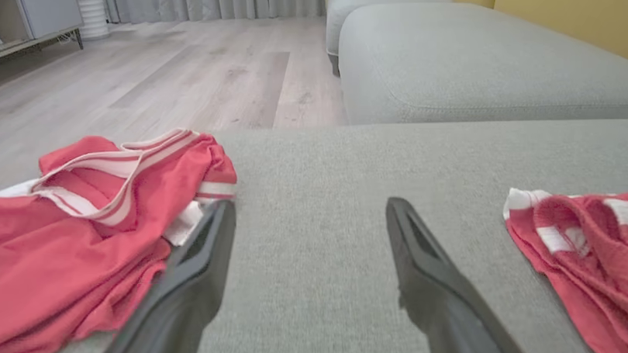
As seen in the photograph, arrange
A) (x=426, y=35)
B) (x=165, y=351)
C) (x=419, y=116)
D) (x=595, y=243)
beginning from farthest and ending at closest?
1. (x=426, y=35)
2. (x=419, y=116)
3. (x=595, y=243)
4. (x=165, y=351)

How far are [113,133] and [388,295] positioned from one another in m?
1.430

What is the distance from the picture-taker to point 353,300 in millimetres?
227

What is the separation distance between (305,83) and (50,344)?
1.717m

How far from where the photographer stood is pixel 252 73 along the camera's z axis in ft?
6.577

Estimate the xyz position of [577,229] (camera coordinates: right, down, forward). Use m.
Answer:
(0.167, 0.033, 0.236)

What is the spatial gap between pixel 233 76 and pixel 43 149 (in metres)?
0.952

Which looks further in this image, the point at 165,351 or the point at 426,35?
the point at 426,35

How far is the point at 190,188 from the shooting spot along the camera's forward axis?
0.932 feet

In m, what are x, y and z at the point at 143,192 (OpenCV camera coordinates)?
(-0.130, 0.012, 0.286)

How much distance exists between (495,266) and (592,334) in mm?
63

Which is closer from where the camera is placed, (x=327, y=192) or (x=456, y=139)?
(x=327, y=192)

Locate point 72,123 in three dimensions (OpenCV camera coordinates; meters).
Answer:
(-0.964, -0.211, 1.489)

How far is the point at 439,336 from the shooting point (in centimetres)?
7.5

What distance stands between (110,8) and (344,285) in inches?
165.47

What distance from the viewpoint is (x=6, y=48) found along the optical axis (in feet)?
6.644

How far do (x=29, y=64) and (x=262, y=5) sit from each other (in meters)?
2.003

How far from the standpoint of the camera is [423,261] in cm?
8.3

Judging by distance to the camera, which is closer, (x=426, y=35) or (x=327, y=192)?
(x=327, y=192)

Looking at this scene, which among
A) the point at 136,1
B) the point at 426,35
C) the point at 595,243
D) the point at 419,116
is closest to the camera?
the point at 595,243

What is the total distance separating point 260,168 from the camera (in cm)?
37.2

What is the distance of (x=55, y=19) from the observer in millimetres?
2352

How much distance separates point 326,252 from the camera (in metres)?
0.262
